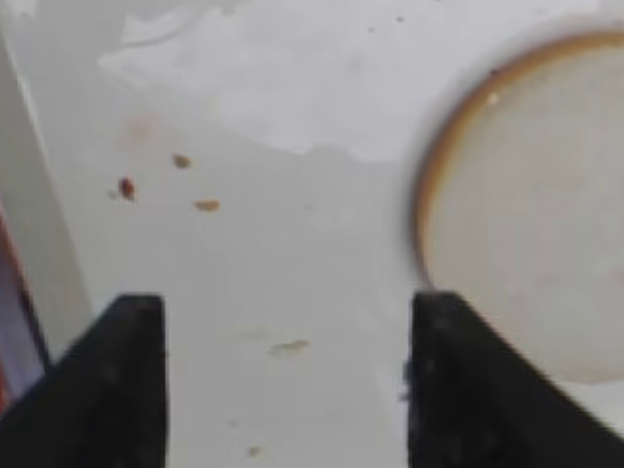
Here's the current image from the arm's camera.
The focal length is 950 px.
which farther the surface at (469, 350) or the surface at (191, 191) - the surface at (191, 191)
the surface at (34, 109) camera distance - 22.2 cm
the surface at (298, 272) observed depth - 25.5 cm
